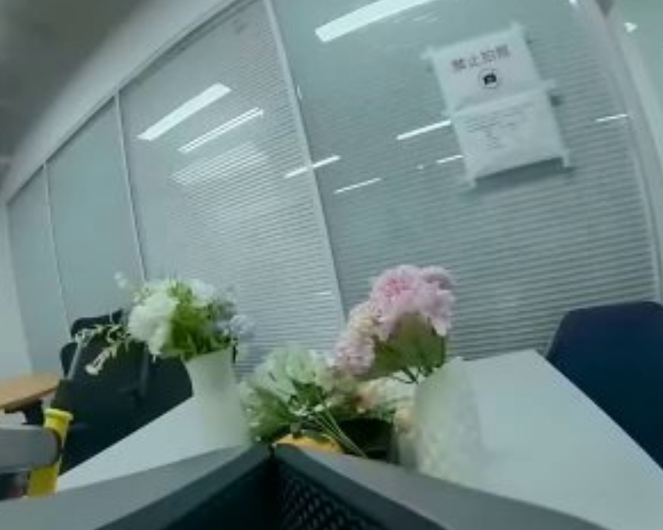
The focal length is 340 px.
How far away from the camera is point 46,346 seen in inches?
93.88

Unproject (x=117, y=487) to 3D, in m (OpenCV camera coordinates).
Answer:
(-0.052, 0.056, 0.067)

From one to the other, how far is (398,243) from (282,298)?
1.692 ft

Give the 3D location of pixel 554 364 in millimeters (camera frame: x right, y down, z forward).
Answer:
(600, 257, 843)

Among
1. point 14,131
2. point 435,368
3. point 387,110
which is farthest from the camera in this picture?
point 14,131

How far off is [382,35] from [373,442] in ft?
4.35

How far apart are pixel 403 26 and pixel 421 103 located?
31.9 cm

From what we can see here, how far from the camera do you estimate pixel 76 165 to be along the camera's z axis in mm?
1989

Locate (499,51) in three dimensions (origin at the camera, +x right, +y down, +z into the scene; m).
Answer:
(0.579, -0.709, 1.027)

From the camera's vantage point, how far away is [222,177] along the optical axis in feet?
4.86

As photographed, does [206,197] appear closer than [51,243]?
Yes

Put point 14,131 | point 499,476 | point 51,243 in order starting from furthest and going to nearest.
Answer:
1. point 14,131
2. point 51,243
3. point 499,476

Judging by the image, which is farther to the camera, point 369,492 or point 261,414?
point 261,414

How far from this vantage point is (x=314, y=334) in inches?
53.04

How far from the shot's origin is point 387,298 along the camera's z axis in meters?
0.34

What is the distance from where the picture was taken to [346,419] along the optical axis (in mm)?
499

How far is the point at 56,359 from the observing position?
2325 mm

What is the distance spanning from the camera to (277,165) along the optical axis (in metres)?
1.37

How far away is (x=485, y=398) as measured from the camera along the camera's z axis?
661mm

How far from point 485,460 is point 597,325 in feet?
2.00

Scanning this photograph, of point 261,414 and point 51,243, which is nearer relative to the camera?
point 261,414

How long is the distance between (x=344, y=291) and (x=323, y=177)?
17.34 inches

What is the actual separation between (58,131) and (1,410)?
209.2 centimetres
